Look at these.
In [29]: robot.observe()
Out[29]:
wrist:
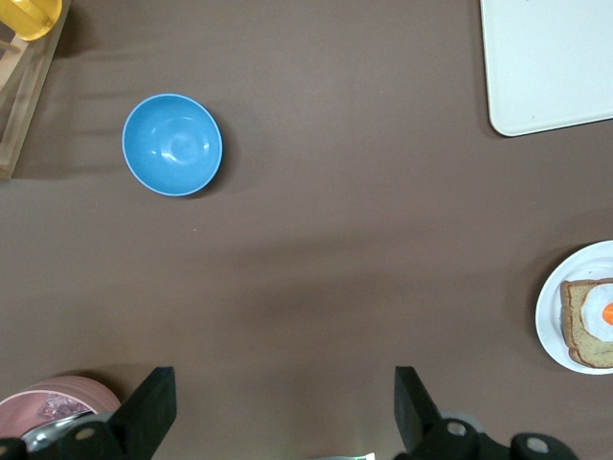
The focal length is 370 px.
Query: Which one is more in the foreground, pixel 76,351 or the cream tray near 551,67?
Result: cream tray near 551,67
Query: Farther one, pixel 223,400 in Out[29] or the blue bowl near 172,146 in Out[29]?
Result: pixel 223,400 in Out[29]
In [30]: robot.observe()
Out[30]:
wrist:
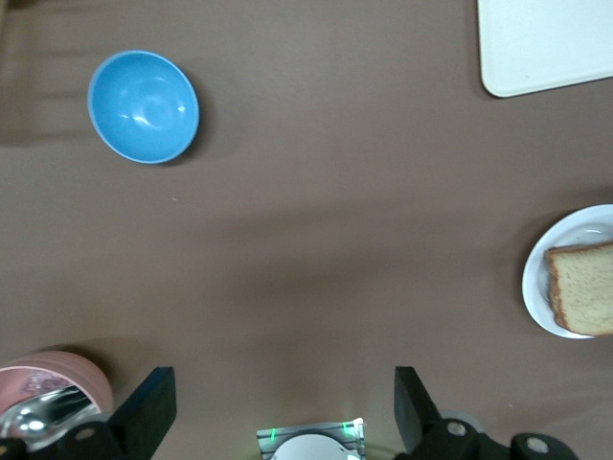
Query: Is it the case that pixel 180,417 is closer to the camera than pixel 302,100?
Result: No
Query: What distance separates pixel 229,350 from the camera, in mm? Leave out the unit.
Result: 615
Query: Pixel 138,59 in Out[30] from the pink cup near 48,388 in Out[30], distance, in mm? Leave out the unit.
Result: 529
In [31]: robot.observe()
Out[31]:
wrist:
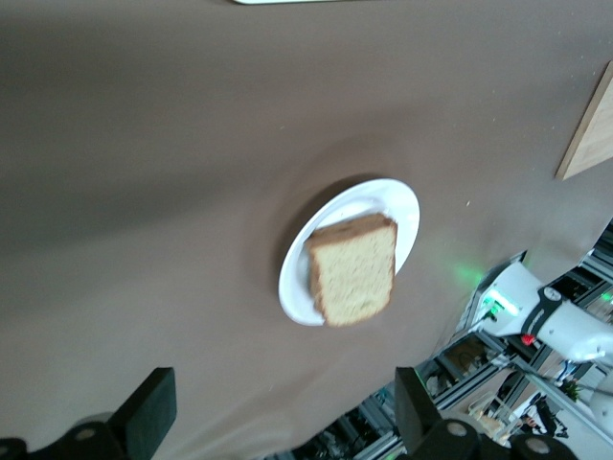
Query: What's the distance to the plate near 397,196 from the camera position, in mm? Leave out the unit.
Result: 474
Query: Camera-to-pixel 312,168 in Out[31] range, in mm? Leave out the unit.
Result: 404
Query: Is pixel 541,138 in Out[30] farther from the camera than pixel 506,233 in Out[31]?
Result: No
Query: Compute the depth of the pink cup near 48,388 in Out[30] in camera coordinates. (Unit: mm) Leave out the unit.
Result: 595
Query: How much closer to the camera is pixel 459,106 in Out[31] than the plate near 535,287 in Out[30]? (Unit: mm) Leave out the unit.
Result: 93
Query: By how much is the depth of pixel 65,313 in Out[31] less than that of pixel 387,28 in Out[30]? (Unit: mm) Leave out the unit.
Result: 161
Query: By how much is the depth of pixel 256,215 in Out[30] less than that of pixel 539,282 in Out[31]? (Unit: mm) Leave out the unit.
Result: 324
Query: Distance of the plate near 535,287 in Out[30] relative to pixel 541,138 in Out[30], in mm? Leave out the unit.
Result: 230
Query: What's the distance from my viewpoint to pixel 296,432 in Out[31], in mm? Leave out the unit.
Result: 749
